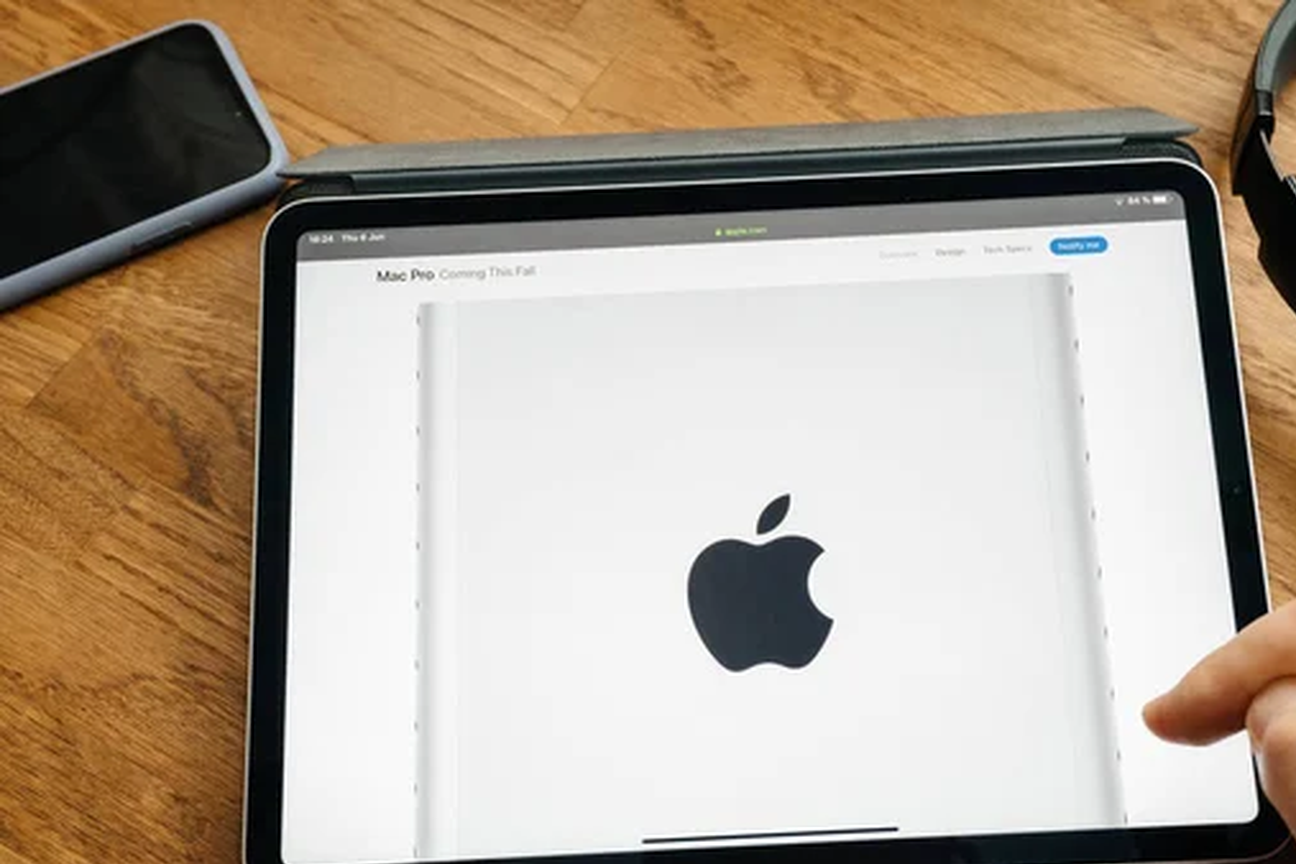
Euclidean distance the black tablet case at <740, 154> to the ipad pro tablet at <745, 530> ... 0.099 m
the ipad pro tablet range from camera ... 0.506 m
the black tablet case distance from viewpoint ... 0.529 m
